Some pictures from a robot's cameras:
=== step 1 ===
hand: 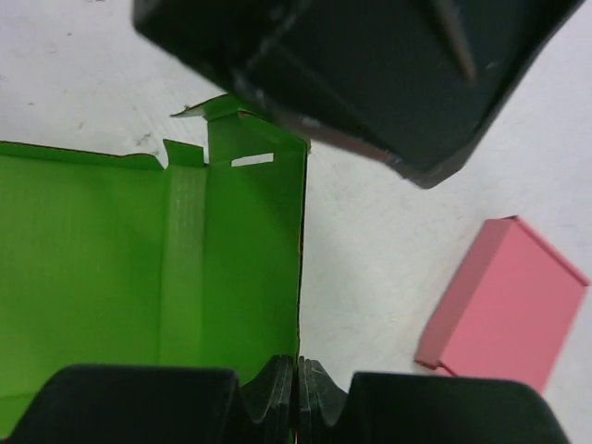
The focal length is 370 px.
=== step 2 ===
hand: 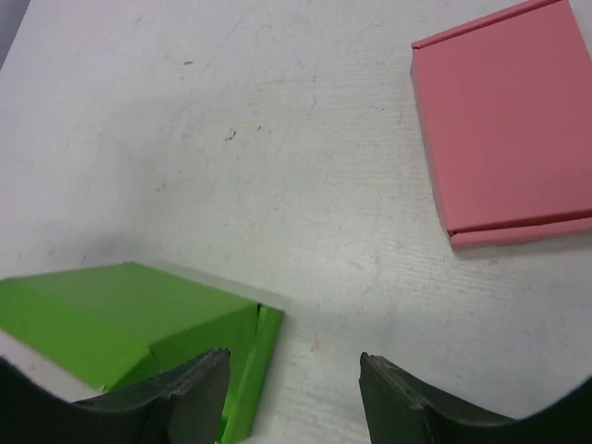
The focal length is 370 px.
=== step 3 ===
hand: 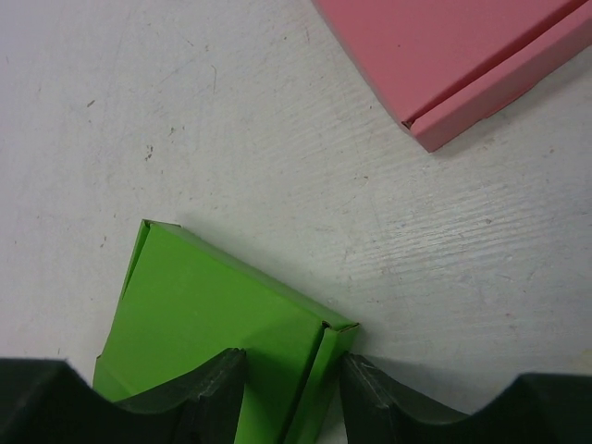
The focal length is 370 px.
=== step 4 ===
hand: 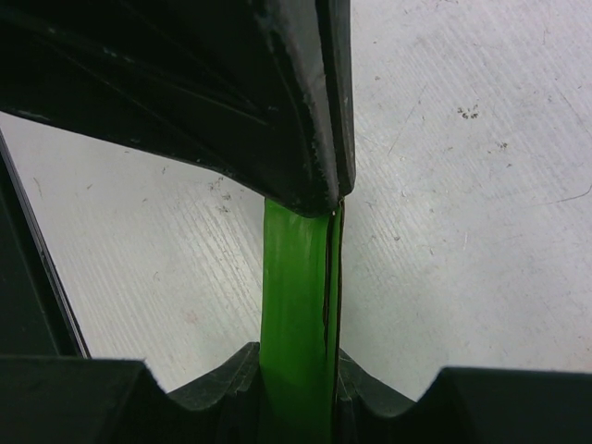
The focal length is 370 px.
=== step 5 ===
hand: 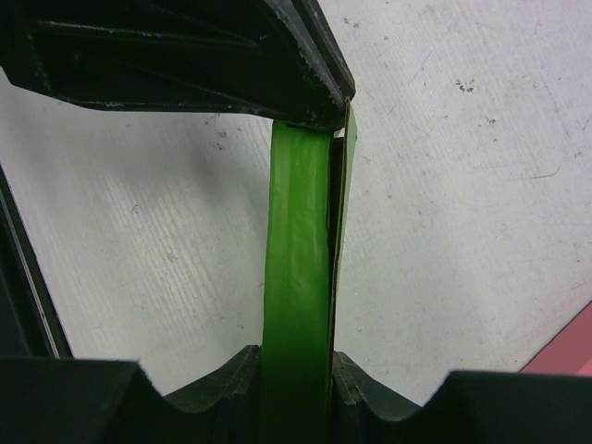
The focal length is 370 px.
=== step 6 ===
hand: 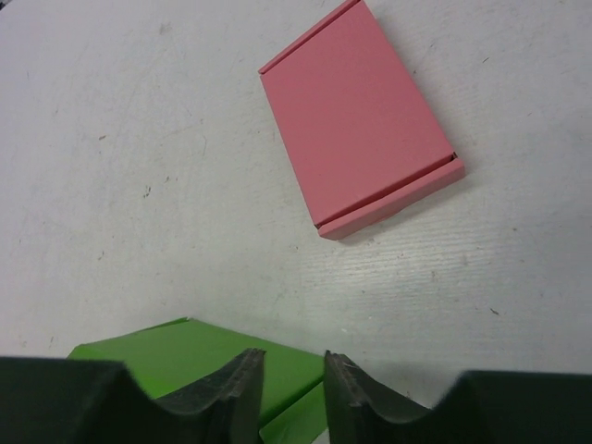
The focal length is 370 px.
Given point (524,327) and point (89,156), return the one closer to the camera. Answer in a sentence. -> Of point (524,327) and point (89,156), the one in front from the camera's view is point (524,327).
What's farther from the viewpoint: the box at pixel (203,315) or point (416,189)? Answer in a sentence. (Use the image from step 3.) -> Of the box at pixel (203,315) and point (416,189), the one with the larger depth is the box at pixel (203,315).
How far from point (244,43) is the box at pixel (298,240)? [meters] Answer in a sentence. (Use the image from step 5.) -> Point (244,43) lies at a distance from the box at pixel (298,240) of about 0.057 m.
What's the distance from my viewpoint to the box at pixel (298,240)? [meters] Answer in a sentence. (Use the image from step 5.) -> The estimated depth of the box at pixel (298,240) from the camera is 0.113 m.
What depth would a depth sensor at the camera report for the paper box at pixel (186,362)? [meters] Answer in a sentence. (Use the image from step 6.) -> The distance between the camera and the paper box at pixel (186,362) comes out to 0.173 m.
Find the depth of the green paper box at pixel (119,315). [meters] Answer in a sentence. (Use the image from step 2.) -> The green paper box at pixel (119,315) appears at a camera distance of 0.166 m.
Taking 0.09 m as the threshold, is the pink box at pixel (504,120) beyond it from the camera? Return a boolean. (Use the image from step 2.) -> true
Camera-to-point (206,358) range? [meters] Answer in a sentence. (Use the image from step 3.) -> In camera coordinates, point (206,358) has a depth of 0.160 m.
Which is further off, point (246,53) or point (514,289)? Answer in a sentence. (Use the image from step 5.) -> From the camera's viewpoint, the farther of point (246,53) and point (514,289) is point (514,289).
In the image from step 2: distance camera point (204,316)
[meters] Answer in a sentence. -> The depth of point (204,316) is 0.183 m.
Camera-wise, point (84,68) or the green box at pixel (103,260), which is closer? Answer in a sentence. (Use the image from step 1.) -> When point (84,68) and the green box at pixel (103,260) are compared by distance to the camera, the closer is the green box at pixel (103,260).
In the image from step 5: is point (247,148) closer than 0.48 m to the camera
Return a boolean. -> true
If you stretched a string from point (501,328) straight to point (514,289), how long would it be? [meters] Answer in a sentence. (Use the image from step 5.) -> Measured point to point, point (501,328) and point (514,289) are 0.024 m apart.
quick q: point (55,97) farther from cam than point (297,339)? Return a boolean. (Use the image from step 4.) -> false
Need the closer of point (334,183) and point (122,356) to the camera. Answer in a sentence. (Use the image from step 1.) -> Weighing point (334,183) against point (122,356) for camera distance, the nearer is point (122,356).
